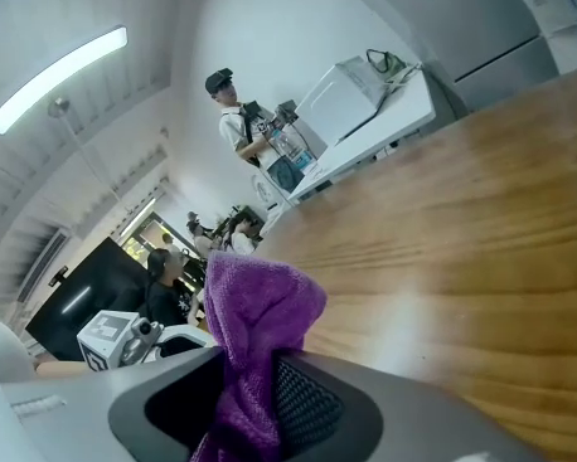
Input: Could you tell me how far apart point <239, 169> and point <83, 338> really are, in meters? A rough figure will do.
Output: 2.98 m.
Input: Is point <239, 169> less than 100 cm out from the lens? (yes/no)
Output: No.
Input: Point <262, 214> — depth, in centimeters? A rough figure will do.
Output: 340 cm.
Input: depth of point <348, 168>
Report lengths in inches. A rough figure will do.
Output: 24 in.
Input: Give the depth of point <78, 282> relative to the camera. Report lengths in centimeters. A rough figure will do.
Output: 114 cm.
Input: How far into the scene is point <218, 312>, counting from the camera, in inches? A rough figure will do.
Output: 3 in.
